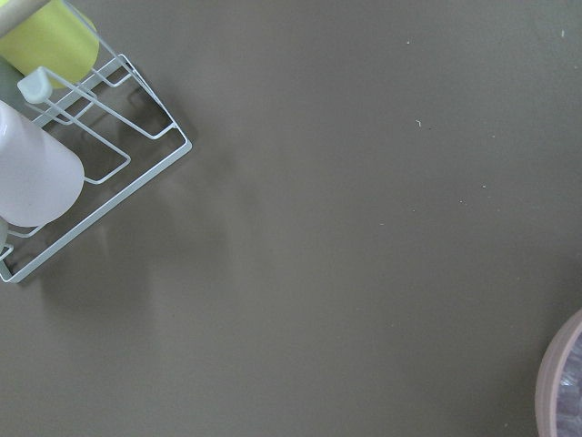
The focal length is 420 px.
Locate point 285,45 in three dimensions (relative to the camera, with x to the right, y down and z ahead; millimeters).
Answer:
(-6, -181, 438)

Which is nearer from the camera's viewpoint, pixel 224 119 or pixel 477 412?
pixel 477 412

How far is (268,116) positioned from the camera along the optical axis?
1.396ft

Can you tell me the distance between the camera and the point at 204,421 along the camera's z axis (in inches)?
14.80

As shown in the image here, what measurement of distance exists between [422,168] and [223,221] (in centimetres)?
19.6

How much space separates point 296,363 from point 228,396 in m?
0.067

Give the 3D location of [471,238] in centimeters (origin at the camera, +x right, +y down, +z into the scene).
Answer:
(16.1, 1.5, 38.0)

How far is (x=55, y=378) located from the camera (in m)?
0.399

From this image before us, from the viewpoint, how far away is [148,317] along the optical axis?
40.0cm

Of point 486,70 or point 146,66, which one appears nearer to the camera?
point 486,70

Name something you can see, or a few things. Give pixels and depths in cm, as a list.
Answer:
- cup rack (122, 199): 42.4 cm

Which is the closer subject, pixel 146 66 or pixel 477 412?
pixel 477 412

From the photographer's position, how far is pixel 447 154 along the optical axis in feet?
1.302

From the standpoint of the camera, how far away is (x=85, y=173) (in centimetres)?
43.6

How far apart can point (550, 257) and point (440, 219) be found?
9.8 centimetres

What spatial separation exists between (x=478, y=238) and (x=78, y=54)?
0.381m

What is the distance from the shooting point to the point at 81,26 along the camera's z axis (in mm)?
349

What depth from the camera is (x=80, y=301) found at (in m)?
0.411
